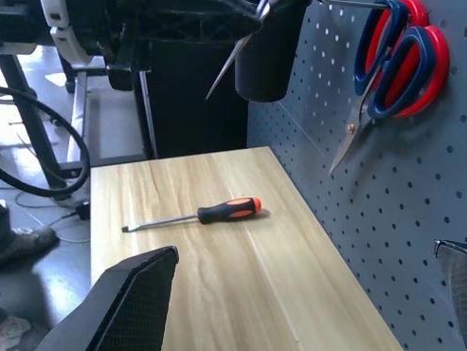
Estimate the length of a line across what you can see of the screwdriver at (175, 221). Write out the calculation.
Real size ≈ 18.3 cm
Edge pixels: (122, 232), (261, 204)
Size in pixels = √((261 − 122)² + (232 − 204)²) = 142 px
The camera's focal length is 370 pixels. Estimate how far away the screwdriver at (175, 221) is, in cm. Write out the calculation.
Distance = focal length × real size ÷ size in pixels = 370 × 18.3 ÷ 142 = 47.7 cm
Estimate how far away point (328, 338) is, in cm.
37.9
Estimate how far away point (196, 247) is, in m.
0.457
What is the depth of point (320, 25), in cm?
41.3
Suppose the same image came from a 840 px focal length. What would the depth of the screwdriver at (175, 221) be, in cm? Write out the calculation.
Distance = focal length × real size ÷ size in pixels = 840 × 18.3 ÷ 142 = 108.3 cm
